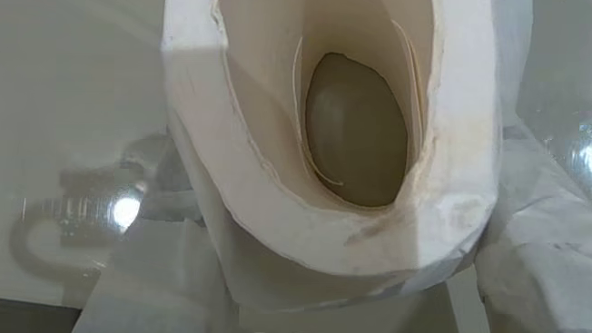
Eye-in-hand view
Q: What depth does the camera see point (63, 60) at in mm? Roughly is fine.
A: 215 mm.
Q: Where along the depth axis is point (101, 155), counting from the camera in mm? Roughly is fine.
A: 210 mm.
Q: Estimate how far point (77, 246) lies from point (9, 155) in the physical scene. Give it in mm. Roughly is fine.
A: 43 mm.
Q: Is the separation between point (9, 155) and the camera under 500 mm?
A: Yes.
